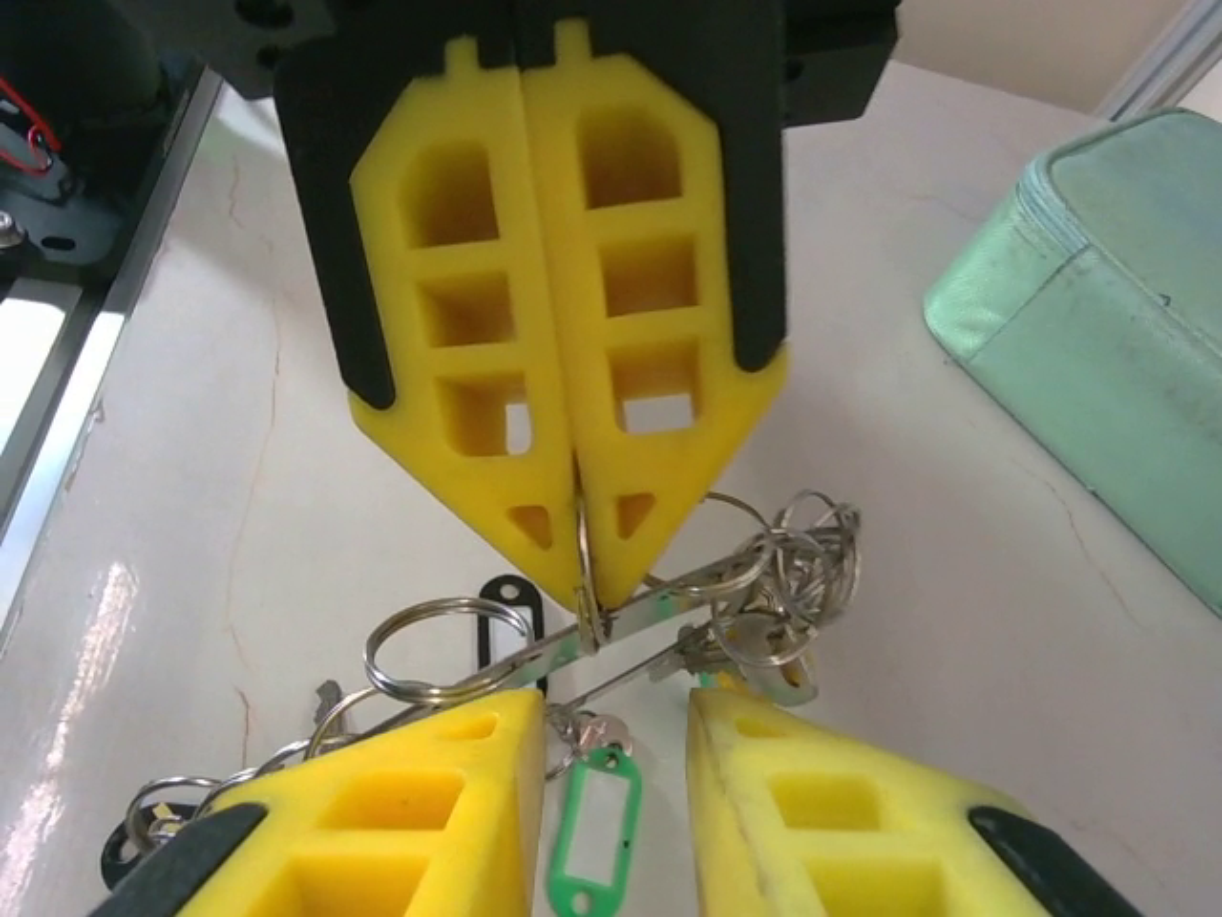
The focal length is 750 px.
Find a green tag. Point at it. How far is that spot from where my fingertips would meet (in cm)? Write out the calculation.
Where the fingertips would meet: at (618, 727), depth ~ 9.4 cm
Green tag: at (592, 858), depth ~ 21.2 cm
Forward = object depth - fingertip depth = 21.2 - 9.4 = 11.8 cm
Right of the fingertips ~ -0.5 cm
Down from the fingertips ~ 8.0 cm
Distance = sqrt(forward**2 + right**2 + down**2) = sqrt(11.8**2 + (-0.5)**2 + 8.0**2) = 14.3 cm
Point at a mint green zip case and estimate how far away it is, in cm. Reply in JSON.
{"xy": [1079, 306], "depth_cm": 33.6}
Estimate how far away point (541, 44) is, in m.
0.075
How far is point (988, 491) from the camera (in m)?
0.348
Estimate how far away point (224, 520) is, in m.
0.242
